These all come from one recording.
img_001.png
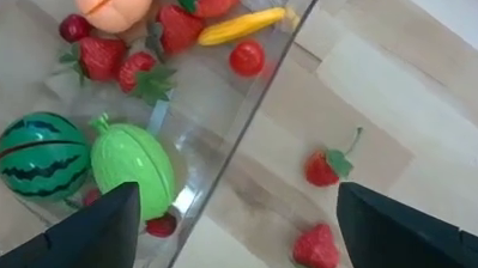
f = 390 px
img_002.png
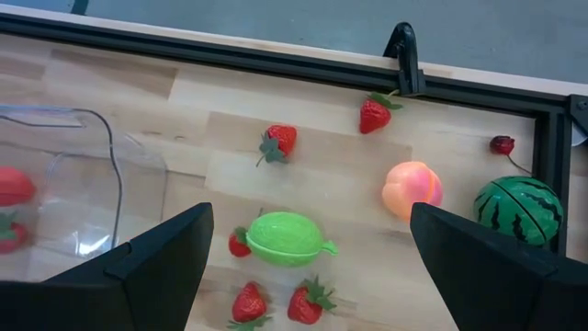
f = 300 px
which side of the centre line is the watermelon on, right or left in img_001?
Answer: left
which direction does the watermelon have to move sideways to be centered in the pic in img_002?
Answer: left
